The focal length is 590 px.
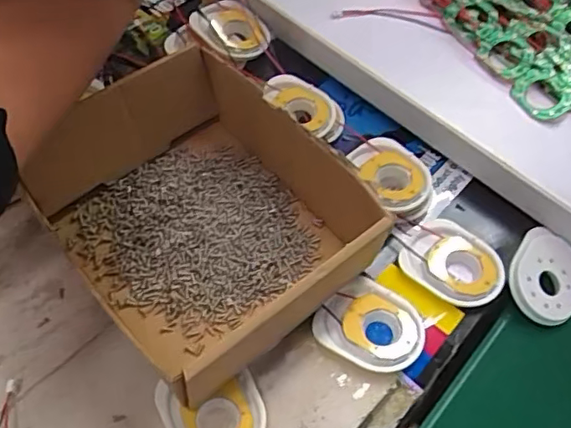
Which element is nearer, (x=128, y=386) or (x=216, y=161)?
(x=128, y=386)

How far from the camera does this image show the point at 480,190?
0.388m

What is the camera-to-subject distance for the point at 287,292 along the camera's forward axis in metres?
0.329

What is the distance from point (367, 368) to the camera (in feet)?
1.026

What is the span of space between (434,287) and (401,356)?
0.170ft

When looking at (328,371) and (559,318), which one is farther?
(559,318)

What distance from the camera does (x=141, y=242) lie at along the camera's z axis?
0.336m

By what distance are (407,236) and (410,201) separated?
0.073 ft

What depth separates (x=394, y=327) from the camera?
318mm

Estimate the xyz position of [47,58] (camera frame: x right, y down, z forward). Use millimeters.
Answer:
(-109, -71, 269)

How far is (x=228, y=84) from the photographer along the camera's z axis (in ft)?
1.169

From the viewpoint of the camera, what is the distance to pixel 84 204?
0.348 m

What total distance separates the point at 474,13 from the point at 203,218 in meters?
0.252

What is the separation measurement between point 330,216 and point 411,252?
0.177ft

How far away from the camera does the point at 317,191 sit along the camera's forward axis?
0.347 meters

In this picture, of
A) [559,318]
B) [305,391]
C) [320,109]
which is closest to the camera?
[305,391]

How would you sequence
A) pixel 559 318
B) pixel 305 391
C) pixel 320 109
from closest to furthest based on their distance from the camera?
pixel 305 391
pixel 559 318
pixel 320 109

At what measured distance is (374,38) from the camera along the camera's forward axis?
1.705 feet

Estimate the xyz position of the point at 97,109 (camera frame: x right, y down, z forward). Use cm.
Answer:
(-10.6, -5.9, 33.4)

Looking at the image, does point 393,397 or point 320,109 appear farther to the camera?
point 320,109

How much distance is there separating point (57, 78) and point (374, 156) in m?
0.198

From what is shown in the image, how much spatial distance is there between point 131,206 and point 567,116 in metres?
0.291

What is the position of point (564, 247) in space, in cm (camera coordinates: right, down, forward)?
(17.3, 2.1, 36.6)
